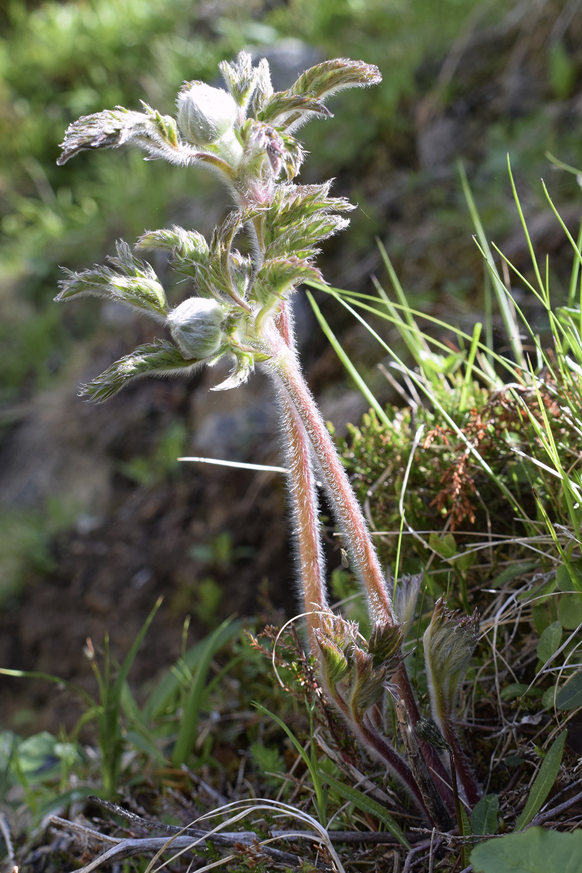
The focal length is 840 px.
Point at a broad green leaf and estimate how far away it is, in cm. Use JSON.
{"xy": [543, 781], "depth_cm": 19.9}
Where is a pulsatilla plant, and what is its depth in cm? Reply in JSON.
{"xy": [266, 345], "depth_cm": 20.3}
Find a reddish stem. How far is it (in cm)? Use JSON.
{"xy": [303, 503], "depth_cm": 21.9}
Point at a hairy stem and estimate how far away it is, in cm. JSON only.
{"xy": [349, 526], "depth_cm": 21.2}
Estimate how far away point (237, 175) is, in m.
0.209
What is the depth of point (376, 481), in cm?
29.7
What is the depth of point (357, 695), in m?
0.203
